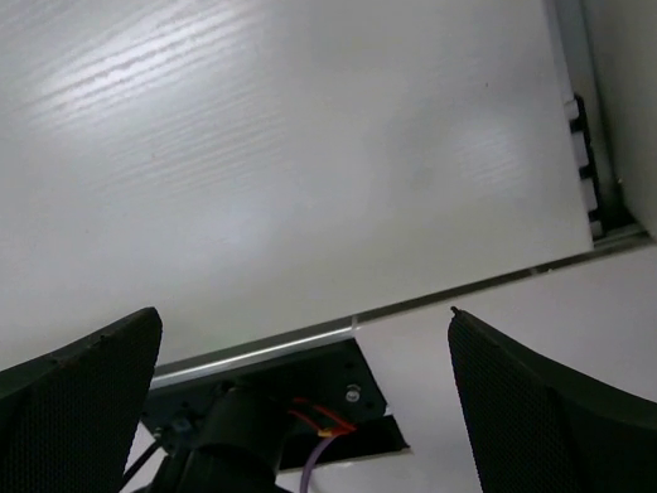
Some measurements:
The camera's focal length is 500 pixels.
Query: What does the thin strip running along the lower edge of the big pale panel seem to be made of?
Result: It seems to be made of shiny, silvery metal.
Query: From the camera, how far is the spot at pixel (608, 294) (centimetres)? A rough figure will do. Format: JSON
Result: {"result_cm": 30}
Query: Which of the spot at pixel (622, 83) and the spot at (329, 375) is at the front, depth-wise? Format: JSON
Result: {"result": "spot at pixel (622, 83)"}
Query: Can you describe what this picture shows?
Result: A large, pale, glossy panel fills most of the view, with a metal strip along its lower edge, two dark textured gripper fingers in the bottom corners, and a dark fixture with red and purple wires between them.
Query: Is the spot at pixel (412, 295) more than 24 centimetres from where the picture was taken? Format: JSON
Result: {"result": true}
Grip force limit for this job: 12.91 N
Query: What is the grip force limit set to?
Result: The grip force limit is 12.91 N.
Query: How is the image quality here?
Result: The image is somewhat soft and grainy, with bright glare on the pale surface at the upper left.
Query: what's the real distance the spot at pixel (527, 225) to the spot at (329, 375)
Measure in centimetres. A rough figure will do. Format: JSON
Result: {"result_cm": 17}
